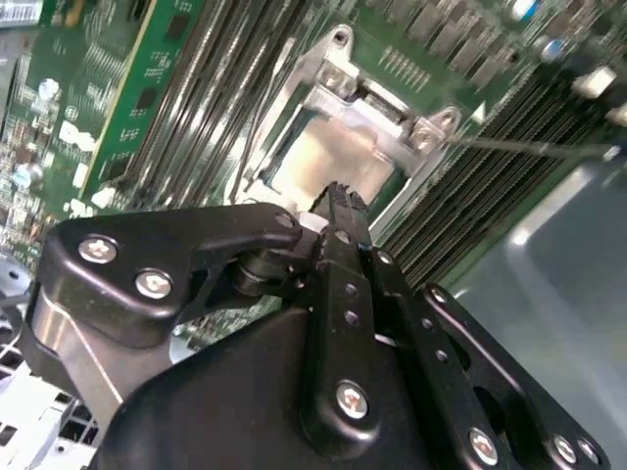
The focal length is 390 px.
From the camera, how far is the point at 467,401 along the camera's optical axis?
0.075 m

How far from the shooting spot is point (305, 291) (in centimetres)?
10.1

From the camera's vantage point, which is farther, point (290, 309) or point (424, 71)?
point (424, 71)

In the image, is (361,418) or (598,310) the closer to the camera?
(361,418)

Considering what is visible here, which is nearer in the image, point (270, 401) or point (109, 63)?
point (270, 401)

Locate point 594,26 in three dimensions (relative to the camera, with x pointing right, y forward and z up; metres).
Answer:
(0.107, 0.145, 0.078)

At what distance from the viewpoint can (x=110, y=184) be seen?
0.166 metres

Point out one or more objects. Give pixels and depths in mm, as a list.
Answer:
- cpu cover (372,106): 159 mm

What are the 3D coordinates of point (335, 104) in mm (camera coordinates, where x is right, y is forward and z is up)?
(10, 158, 52)

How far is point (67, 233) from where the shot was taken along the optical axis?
6.9 cm

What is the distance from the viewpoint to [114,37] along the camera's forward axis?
0.501 ft

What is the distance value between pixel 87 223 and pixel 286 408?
5.0 cm

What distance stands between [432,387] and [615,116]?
0.141 metres

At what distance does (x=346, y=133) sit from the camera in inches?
6.43

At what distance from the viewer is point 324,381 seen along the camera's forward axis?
0.206 ft

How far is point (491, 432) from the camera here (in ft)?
0.231

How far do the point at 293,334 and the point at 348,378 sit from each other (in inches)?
0.67

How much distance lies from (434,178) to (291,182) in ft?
0.215
